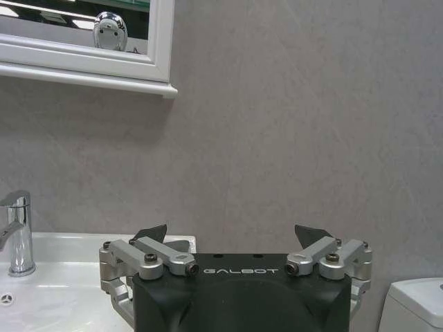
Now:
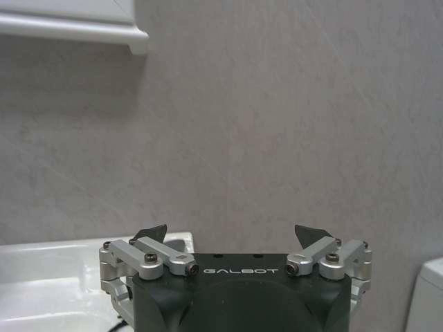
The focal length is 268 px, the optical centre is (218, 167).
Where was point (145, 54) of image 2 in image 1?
[172, 99]
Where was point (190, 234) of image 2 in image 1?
[193, 237]
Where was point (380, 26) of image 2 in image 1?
[354, 86]
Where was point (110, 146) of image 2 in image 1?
[140, 164]
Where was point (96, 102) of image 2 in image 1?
[133, 131]
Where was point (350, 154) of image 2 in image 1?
[328, 184]
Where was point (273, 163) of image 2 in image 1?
[264, 186]
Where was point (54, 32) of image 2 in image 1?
[115, 86]
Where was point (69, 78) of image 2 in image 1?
[116, 113]
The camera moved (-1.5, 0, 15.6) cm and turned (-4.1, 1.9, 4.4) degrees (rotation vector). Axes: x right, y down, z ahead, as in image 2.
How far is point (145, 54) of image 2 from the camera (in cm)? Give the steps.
Match in image 1: (172, 99)
Lens distortion: small
With the camera's turn undone = (172, 99) rotated by (4.1, -1.9, -4.4) degrees = (156, 82)
Disparity in y = 82 − 54 = 28 px
Pixels from centre = 82 − 167 = -85 px
Depth = (focal length × move down − pixels from centre × move ahead) ÷ disparity = (268 × 0 − (-85) × 15.6) ÷ 28 = (0 − (-1326)) ÷ 28 = 1326 ÷ 28 = 47.4 cm
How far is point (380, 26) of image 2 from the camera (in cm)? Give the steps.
Match in image 1: (354, 86)
Lens distortion: small
With the camera's turn undone = (354, 86) rotated by (4.1, -1.9, -4.4) degrees = (339, 56)
Disparity in x = 339 − 380 = -41 px
Pixels from centre = 339 − 218 = 121 px
Depth = (focal length × move right − pixels from centre × move ahead) ÷ disparity = (268 × (-1.5) − 121 × 15.6) ÷ (-41) = (-402 − 1887.6) ÷ (-41) = -2289.6 ÷ (-41) = 55.8 cm
